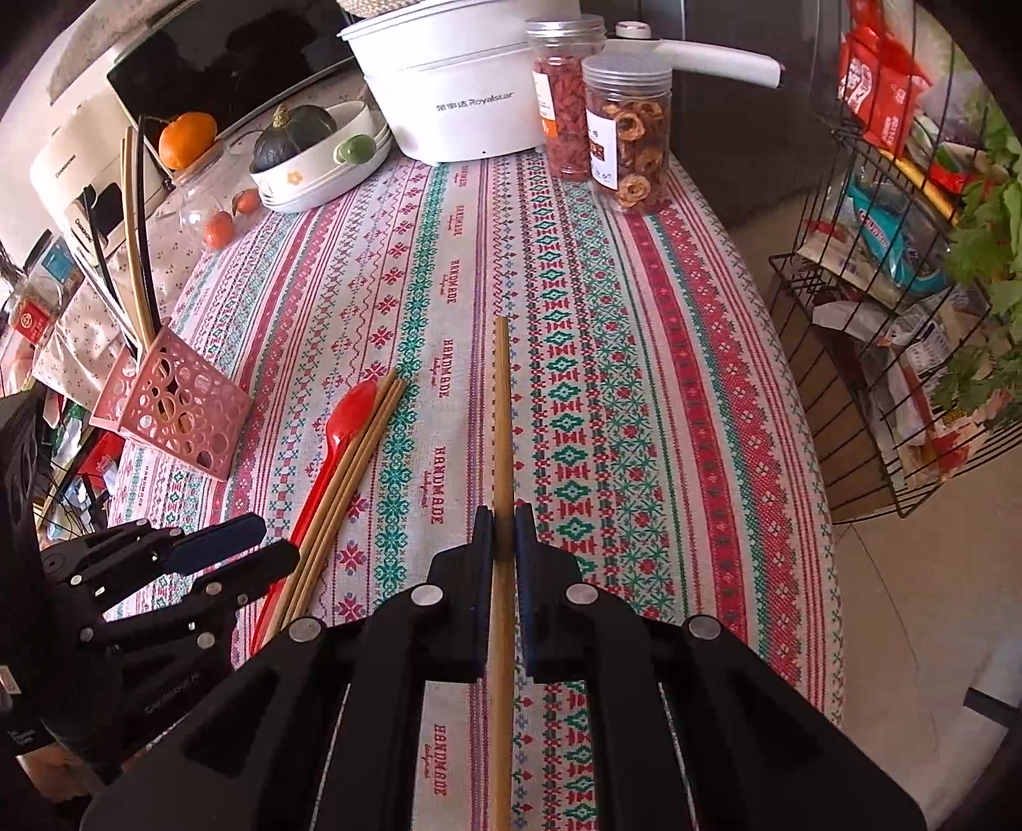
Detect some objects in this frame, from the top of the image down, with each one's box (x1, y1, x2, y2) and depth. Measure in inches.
1. clear plastic jar: [583, 51, 672, 213], 6.7 in
2. white bowl: [250, 101, 374, 200], 11.7 in
3. dark green pumpkin: [250, 104, 337, 173], 10.9 in
4. white bowl: [264, 127, 393, 214], 12.7 in
5. clear plastic jar: [171, 142, 266, 251], 13.3 in
6. orange fruit: [204, 211, 234, 251], 14.1 in
7. red plastic spoon: [250, 379, 378, 655], 8.5 in

